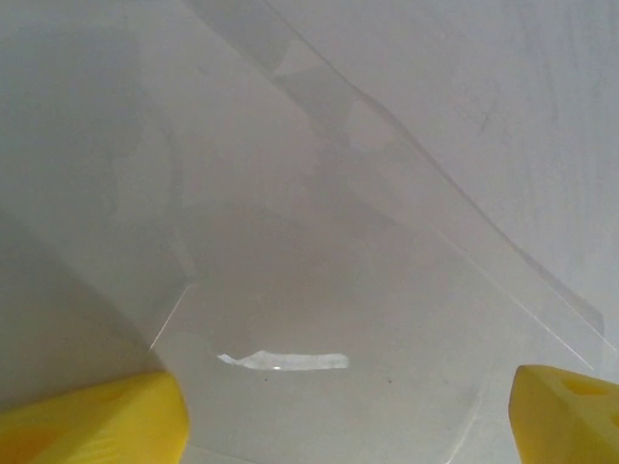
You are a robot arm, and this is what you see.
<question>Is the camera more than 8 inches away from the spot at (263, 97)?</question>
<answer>no</answer>
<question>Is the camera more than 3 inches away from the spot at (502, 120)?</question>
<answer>yes</answer>
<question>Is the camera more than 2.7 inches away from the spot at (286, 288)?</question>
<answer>yes</answer>
